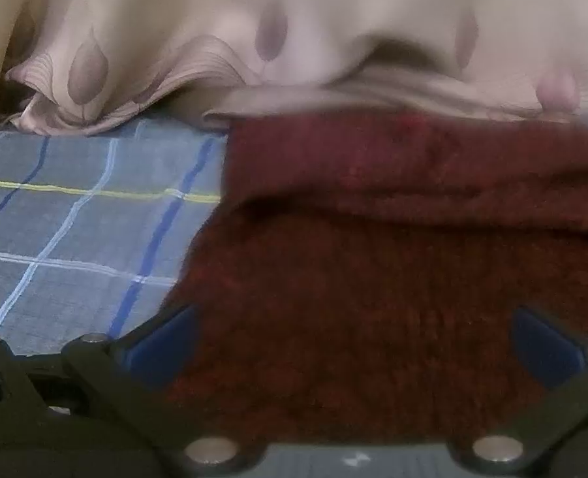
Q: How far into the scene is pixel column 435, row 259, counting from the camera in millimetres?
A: 330 millimeters from the camera.
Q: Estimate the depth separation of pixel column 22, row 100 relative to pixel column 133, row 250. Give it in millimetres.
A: That's about 206 millimeters.
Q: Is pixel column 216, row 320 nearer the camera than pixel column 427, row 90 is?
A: yep
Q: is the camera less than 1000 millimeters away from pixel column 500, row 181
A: yep
